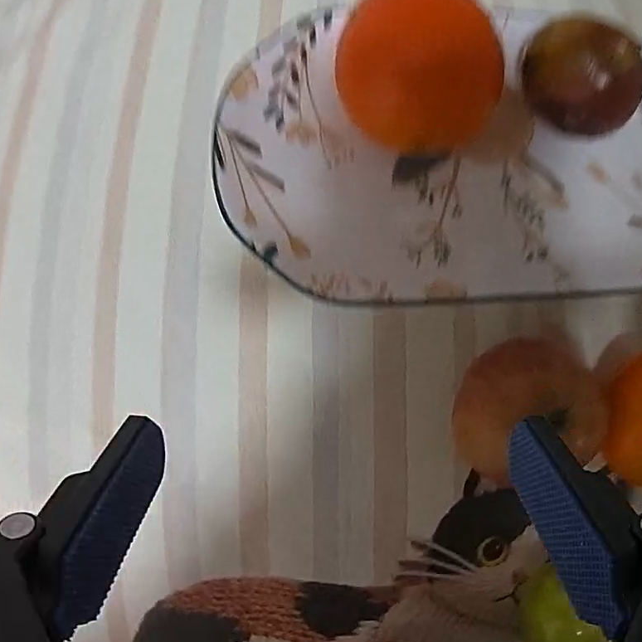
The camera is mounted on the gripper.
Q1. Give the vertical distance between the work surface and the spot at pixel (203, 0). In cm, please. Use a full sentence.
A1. Relative to the work surface, the height of the spot at pixel (203, 0) is 0.0 cm.

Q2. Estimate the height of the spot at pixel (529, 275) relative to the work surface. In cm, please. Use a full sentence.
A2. The spot at pixel (529, 275) is 1.9 cm above the work surface.

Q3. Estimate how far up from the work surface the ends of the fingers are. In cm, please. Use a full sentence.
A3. The tool tip's height over the work surface is 10.2 cm.

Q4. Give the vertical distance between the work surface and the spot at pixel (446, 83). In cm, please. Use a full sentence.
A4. Measured up from the work surface, the spot at pixel (446, 83) is at 6.9 cm.

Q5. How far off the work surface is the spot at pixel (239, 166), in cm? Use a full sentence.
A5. Relative to the work surface, the height of the spot at pixel (239, 166) is 2.1 cm.

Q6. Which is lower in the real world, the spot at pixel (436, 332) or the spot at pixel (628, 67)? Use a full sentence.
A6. The one that's lower is the spot at pixel (436, 332).

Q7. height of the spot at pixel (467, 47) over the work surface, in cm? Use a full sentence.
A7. Relative to the work surface, the height of the spot at pixel (467, 47) is 7.5 cm.

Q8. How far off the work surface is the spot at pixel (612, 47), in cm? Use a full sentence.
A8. Relative to the work surface, the height of the spot at pixel (612, 47) is 6.4 cm.

